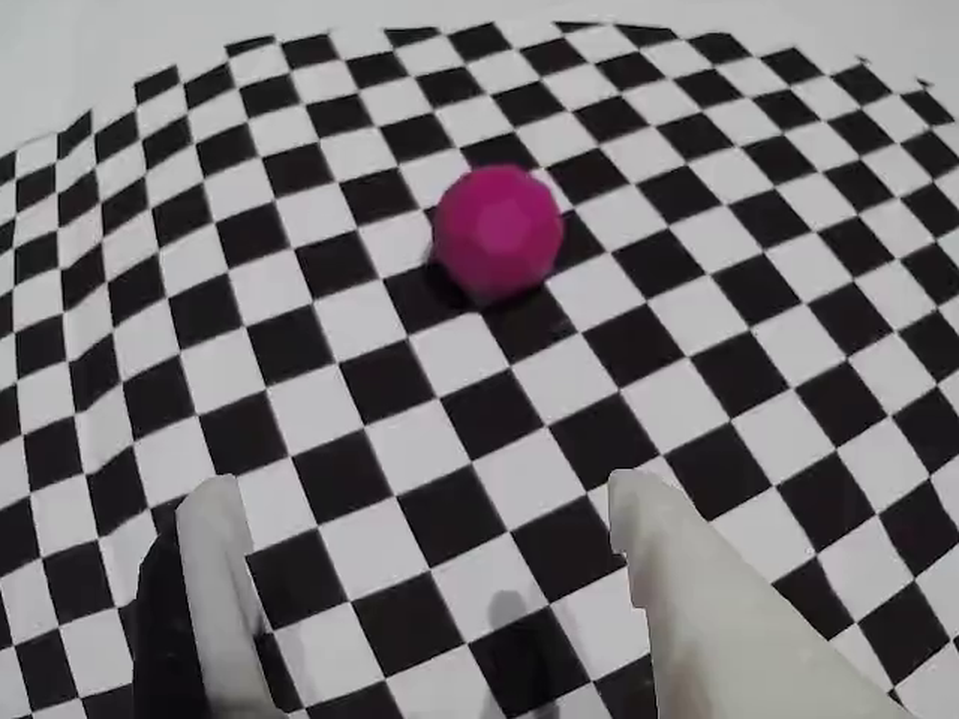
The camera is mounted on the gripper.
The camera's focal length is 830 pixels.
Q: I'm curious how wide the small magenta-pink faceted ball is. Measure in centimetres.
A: 3.2cm, roughly.
